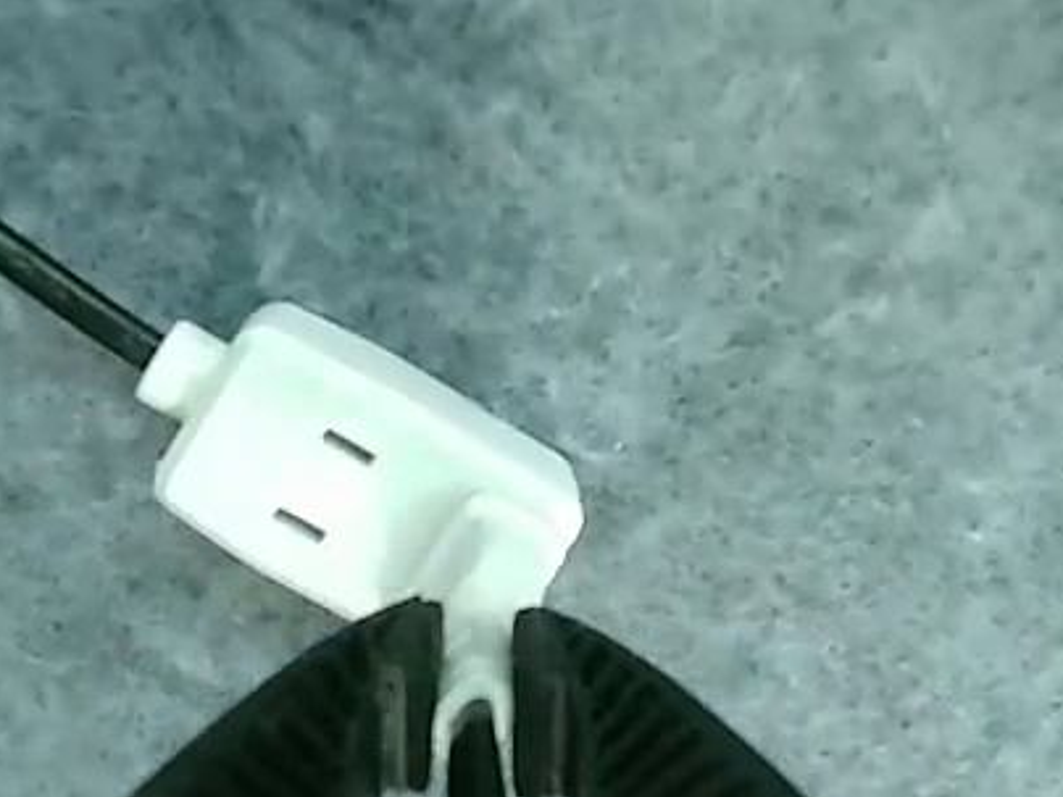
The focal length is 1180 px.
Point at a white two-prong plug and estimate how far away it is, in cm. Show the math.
Position in the image: (332, 464)
Edge pixels: (191, 324), (512, 617)
Span in the image = √((512 − 191)² + (617 − 324)²) = 435 px
Physical span ≈ 4.5 cm
Distance from the camera = focal length × physical span / span in the image = 1180 × 4.5 / 435 = 12.2 cm
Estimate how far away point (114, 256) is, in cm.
12.5
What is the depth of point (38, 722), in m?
0.146
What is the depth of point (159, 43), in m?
0.117
